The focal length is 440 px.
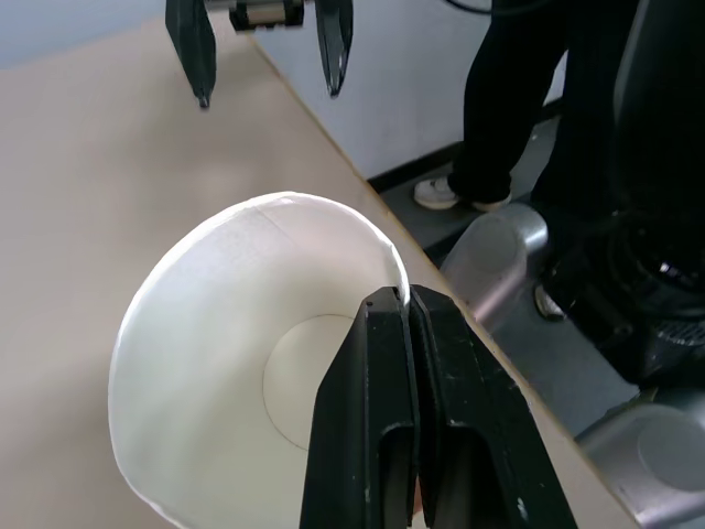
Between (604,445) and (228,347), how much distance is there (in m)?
0.438

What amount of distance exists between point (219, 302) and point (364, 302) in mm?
61

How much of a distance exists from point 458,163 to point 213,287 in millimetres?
1067

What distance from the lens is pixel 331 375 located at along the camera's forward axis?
0.070m

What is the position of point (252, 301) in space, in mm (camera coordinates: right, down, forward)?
(-32, 11, 137)

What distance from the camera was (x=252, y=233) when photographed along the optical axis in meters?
0.115

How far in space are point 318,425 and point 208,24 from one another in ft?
0.683

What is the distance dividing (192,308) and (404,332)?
0.070 meters

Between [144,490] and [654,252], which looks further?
[654,252]

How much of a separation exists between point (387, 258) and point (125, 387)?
2.74 inches

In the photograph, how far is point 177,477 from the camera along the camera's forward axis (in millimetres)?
103

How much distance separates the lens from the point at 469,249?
0.468 metres

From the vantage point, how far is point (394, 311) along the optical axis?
7.8 centimetres

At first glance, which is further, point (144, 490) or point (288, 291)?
point (288, 291)

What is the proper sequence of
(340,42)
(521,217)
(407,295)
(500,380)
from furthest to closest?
(521,217)
(340,42)
(407,295)
(500,380)

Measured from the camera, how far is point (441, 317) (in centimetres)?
7.5

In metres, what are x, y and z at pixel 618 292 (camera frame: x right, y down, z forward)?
(0.238, 0.023, 0.386)

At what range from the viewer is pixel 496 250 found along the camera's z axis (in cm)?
45.1

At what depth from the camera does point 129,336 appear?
4.12 inches

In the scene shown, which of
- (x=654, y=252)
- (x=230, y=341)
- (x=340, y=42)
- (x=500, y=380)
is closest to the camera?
(x=500, y=380)

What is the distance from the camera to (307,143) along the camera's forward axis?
1.251 ft

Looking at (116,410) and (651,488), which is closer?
(116,410)

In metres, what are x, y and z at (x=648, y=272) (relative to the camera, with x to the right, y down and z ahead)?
(0.247, 0.005, 0.360)
